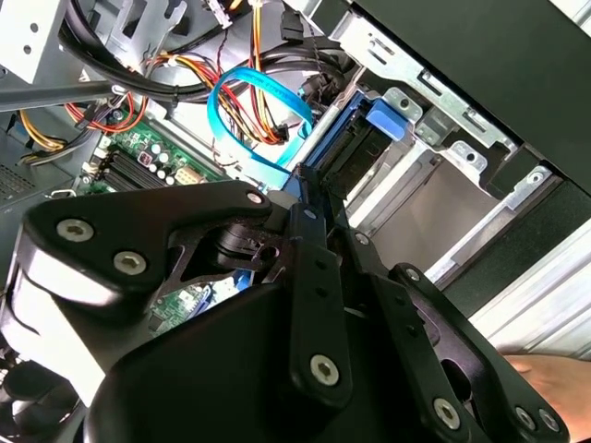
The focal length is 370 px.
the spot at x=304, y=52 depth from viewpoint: 226 mm
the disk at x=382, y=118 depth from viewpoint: 147 mm
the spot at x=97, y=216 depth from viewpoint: 76 mm
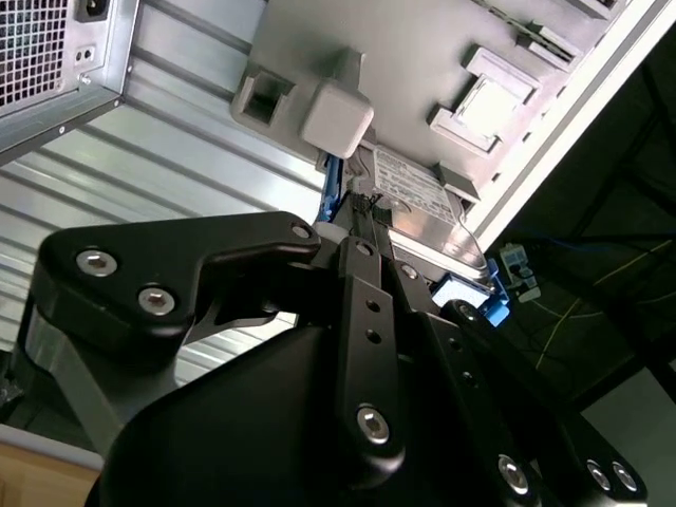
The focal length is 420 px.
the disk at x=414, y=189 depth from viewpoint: 282 mm
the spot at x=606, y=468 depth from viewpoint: 84 mm
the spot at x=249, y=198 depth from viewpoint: 378 mm
